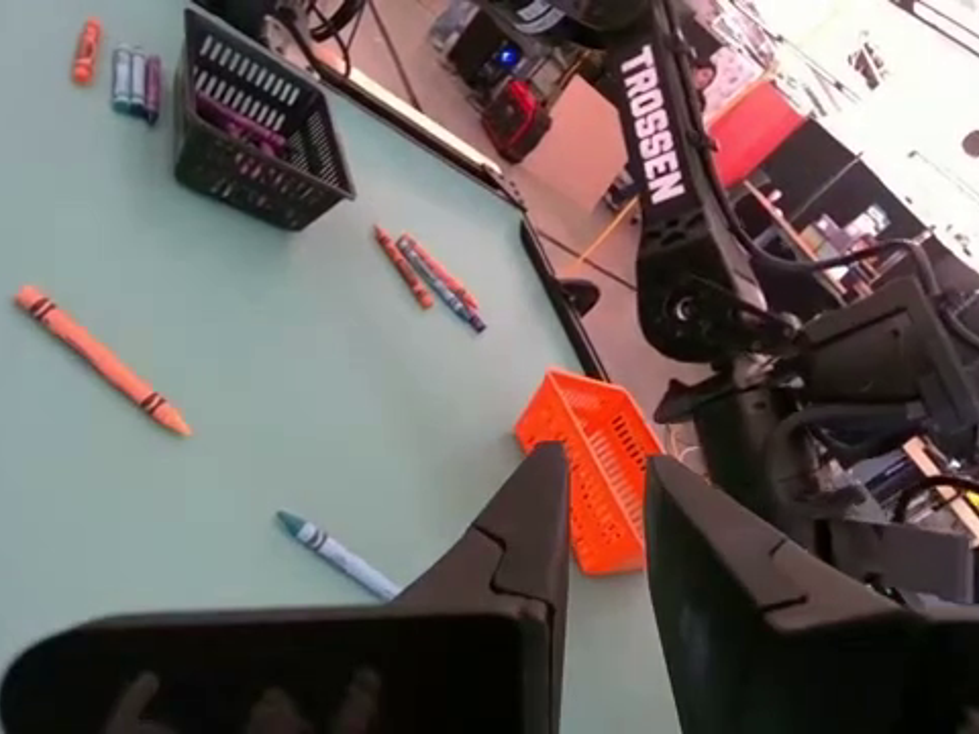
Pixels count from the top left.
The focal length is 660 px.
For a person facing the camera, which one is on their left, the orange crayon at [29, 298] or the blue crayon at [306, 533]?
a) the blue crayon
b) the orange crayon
a
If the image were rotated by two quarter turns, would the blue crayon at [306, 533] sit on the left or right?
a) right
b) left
a
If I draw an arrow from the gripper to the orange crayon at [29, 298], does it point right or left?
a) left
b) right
a
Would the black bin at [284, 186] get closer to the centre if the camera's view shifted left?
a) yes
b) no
a
